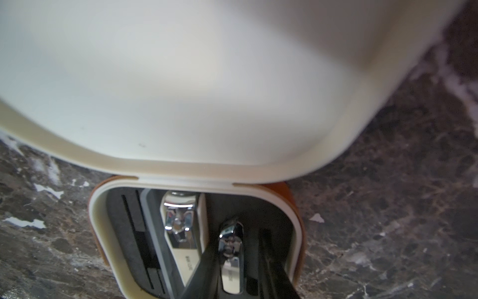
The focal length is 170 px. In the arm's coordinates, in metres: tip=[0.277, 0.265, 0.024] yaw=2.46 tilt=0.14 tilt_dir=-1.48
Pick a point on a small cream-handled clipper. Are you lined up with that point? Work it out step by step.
Small cream-handled clipper: pixel (183, 206)
Spot straight below the gripper: (237, 249)
Gap right in the picture ≈ -0.023 m
Gap up in the picture ≈ 0.035 m
Picture right, in the arm's axes = (cos(yaw), sin(yaw)) = (cos(2.46), sin(2.46)) = (-0.777, 0.630)
Picture up, in the arm's axes = (-sin(yaw), cos(yaw)) = (-0.630, -0.777)
Move = gap right × picture right + gap up × picture up = -0.023 × (-0.777, 0.630) + 0.035 × (-0.630, -0.777) = (-0.004, -0.042) m
New position = tip + move = (0.277, 0.265) + (-0.004, -0.042) = (0.273, 0.223) m
Distance to move = √((-0.004)² + (-0.042)²) = 0.042 m
Lined up (within 0.02 m)? 0.042 ≥ 0.02, so no
